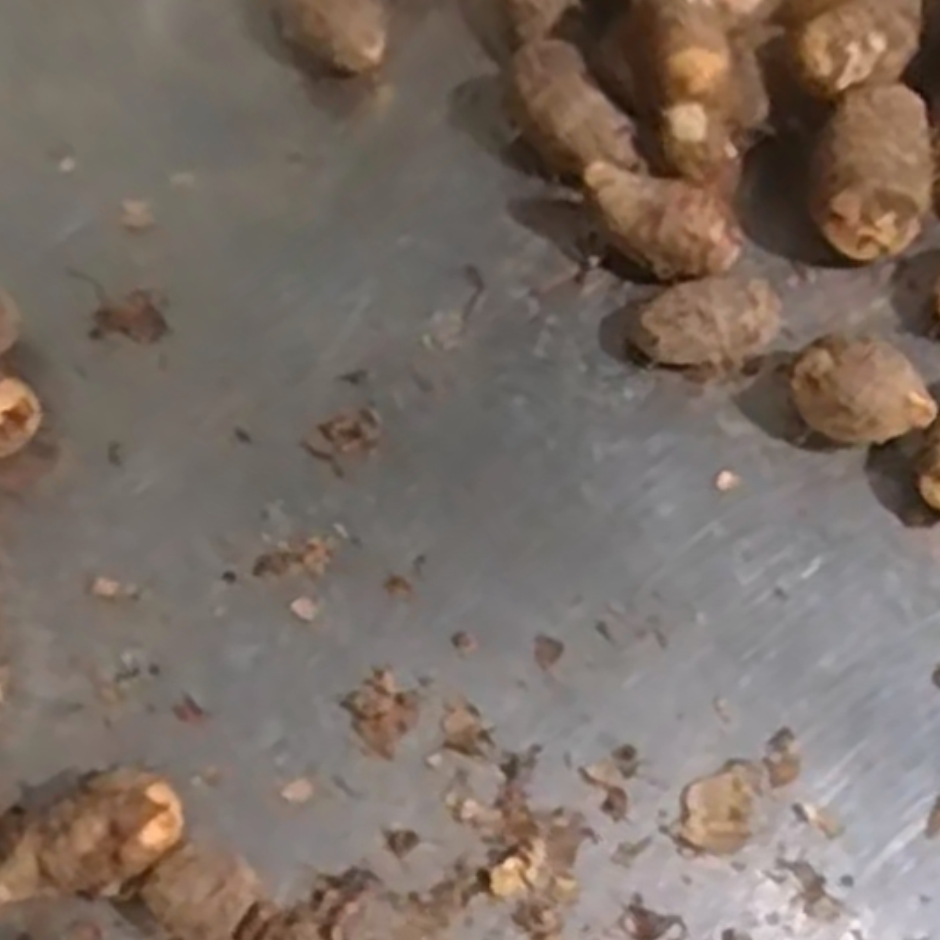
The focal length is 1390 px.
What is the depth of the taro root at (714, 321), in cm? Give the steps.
Edge pixels: (632, 324), (780, 324)
Physical span ≈ 6.7 cm
Span in pixels = 780 - 632 = 148 px
Distance from the camera = focal length * physical span / span in pixels = 1390 * 6.7 / 148 = 62.9 cm
